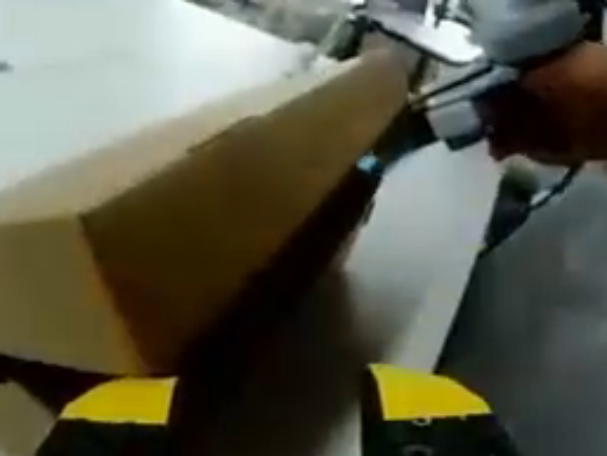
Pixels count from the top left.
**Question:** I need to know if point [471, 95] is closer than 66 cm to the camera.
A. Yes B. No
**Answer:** A

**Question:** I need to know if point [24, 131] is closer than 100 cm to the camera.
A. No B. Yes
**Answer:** B

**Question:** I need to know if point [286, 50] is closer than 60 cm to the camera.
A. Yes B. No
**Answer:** B

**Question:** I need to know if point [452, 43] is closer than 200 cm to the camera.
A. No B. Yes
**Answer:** B

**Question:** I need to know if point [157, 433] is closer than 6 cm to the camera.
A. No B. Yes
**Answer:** A

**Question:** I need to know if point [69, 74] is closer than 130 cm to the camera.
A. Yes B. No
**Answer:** A

